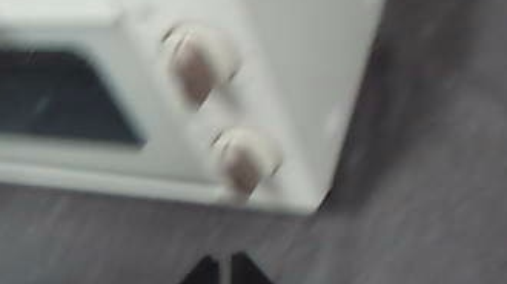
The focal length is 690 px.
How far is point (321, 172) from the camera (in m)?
0.38
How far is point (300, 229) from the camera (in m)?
0.42
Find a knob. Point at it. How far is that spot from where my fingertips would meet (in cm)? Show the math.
Where the fingertips would meet: pixel (226, 277), depth ≈ 12.3 cm
Knob: pixel (203, 60), depth ≈ 31.0 cm
Ahead = object depth - fingertip depth = 31.0 - 12.3 = 18.7 cm
Right of the fingertips ≈ -0.9 cm
Down from the fingertips ≈ -5.2 cm
Total distance = √(ahead² + right² + down²) = √(18.7² + (-0.9)² + (-5.2)²) = 19.4 cm
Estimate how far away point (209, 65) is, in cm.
31.2
